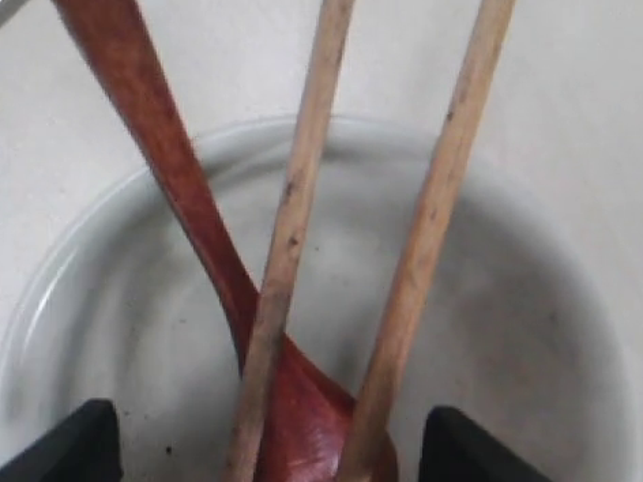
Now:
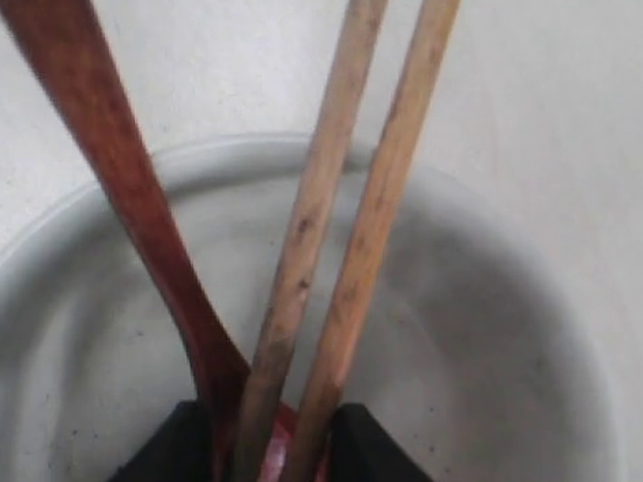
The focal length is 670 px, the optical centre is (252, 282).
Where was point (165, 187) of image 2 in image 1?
[204, 165]
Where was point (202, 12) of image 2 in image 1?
[229, 30]
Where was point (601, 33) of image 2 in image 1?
[599, 27]
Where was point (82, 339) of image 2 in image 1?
[131, 324]
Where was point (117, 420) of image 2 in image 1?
[165, 402]
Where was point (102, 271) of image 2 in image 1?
[148, 258]
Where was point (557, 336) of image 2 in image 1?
[570, 290]
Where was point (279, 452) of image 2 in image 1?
[317, 415]
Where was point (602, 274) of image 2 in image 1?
[618, 251]
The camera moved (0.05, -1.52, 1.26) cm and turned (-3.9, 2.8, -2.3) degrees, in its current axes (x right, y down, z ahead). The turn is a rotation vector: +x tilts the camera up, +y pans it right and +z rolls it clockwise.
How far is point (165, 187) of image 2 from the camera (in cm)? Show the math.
In image 1: (204, 165)
Lens distortion: small
Without the rotation = (204, 165) rotated by (3.9, -2.8, 2.3) degrees = (176, 114)
Shift in y = 114 - 187 = -73 px
Pixels from centre = 114 - 282 = -168 px
Depth = (focal length * move down - pixels from centre * move ahead) / shift = (670 * (-1.52) - (-168) * 1.26) / (-73) = (-1018.4 - (-211.68)) / (-73) = -806.72 / (-73) = 11.1 cm
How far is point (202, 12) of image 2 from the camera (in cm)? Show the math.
In image 1: (229, 30)
Lens distortion: small
Without the rotation = (229, 30) rotated by (3.9, -2.8, 2.3) degrees = (206, -26)
Shift in y = -26 - 12 = -38 px
Pixels from centre = -26 - 282 = -308 px
Depth = (focal length * move down - pixels from centre * move ahead) / shift = (670 * (-1.52) - (-308) * 1.26) / (-38) = (-1018.4 - (-388.08)) / (-38) = -630.32 / (-38) = 16.6 cm
